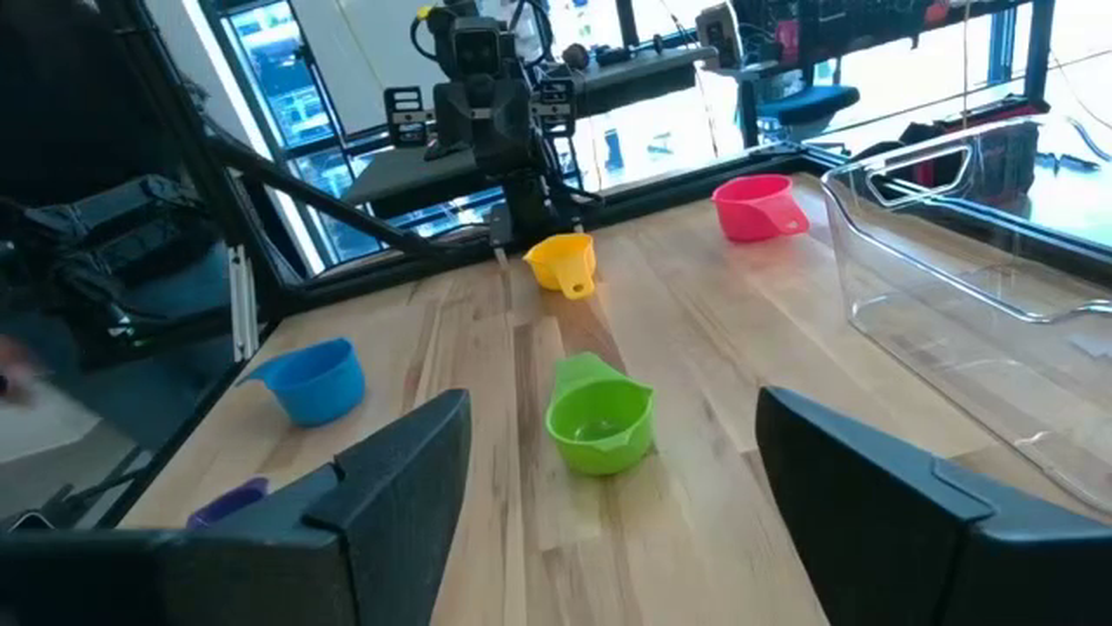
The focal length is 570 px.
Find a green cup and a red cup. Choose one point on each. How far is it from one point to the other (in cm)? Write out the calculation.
Green cup: pixel (600, 407), depth: about 37.7 cm
Red cup: pixel (761, 214), depth: about 57.3 cm
Gap in the image plane: about 24.0 cm
Depth gap = 57.3 - 37.7 = 19.6 cm
Total distance = sqrt(gap in the image plane^2 + depth gap^2) = sqrt(24.0^2 + 19.6^2) = 31.0 cm
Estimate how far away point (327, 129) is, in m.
3.46
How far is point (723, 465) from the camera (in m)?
0.33
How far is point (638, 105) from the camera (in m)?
1.16
